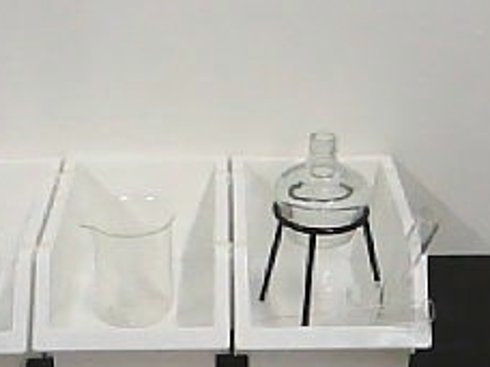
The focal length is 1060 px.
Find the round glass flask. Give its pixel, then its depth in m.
(319, 211), 0.894 m
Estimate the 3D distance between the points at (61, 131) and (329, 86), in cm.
25.6
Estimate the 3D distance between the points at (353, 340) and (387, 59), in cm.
28.5
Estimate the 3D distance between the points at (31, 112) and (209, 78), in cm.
17.0
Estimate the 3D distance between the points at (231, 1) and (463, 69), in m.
0.225
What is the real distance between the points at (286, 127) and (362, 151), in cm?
7.6
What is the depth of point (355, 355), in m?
0.843
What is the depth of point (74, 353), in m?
0.838
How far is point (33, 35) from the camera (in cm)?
96.0
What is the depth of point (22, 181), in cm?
100.2
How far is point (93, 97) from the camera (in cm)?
98.6
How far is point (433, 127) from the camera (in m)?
1.001
